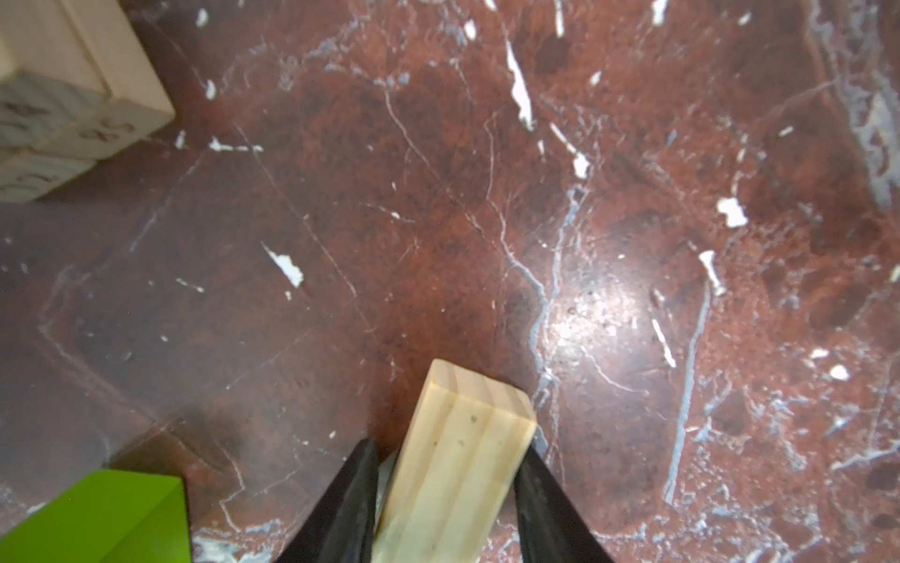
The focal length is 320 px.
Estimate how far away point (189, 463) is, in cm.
10.2
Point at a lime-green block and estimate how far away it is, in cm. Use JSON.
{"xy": [117, 519], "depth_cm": 8.8}
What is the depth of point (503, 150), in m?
0.080
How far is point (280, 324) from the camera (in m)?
0.091
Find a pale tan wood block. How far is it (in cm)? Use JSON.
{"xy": [473, 425], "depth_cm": 7.9}
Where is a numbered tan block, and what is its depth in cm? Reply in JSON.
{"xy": [136, 110], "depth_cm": 7.1}
